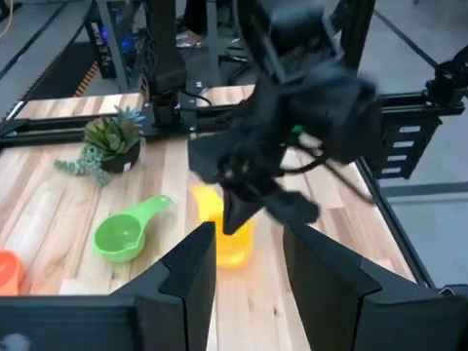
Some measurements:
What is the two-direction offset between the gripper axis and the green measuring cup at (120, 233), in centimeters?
Left: 16.3 centimetres and down: 18.7 centimetres.
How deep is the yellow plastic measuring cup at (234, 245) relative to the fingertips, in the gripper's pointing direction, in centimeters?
29.6 centimetres.
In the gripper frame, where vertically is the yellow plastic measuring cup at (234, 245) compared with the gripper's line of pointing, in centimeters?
Down: 18.7 centimetres.
